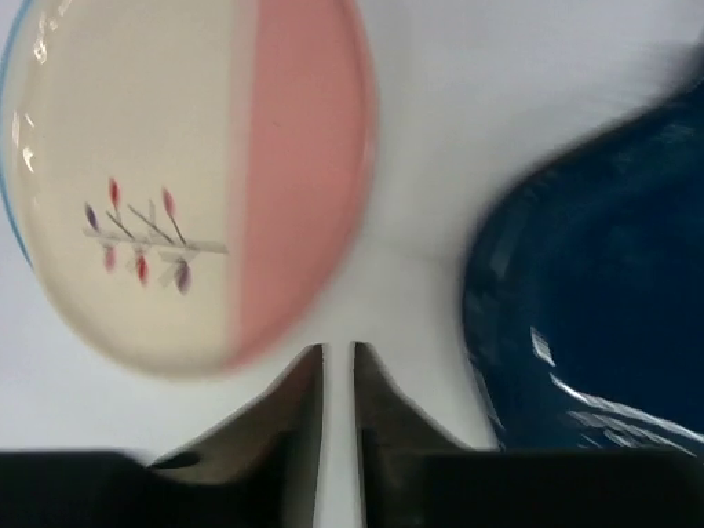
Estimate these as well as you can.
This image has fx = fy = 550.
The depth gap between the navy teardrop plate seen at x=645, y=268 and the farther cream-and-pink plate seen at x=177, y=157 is 0.074 meters.
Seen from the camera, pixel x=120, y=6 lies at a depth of 0.265 meters.
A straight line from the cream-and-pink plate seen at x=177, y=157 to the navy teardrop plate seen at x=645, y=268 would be 0.207 meters long.
